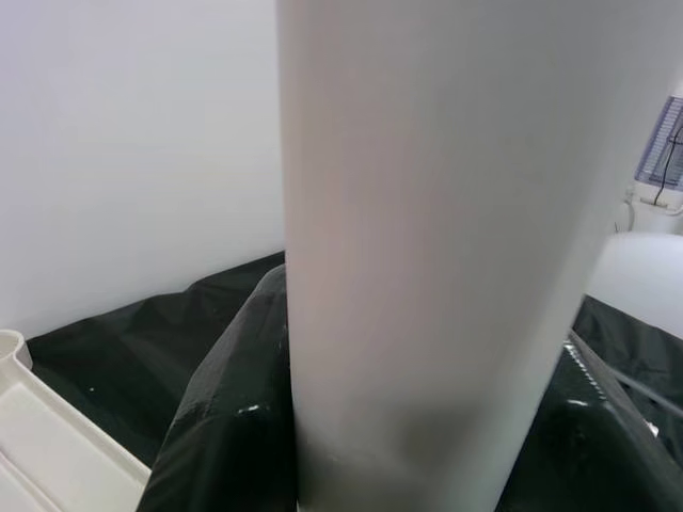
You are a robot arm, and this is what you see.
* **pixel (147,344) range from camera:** 46 cm
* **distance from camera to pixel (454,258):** 5 cm
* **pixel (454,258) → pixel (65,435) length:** 42 cm
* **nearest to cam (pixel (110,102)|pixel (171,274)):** pixel (110,102)
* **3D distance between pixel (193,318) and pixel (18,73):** 29 cm
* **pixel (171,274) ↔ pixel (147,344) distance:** 10 cm
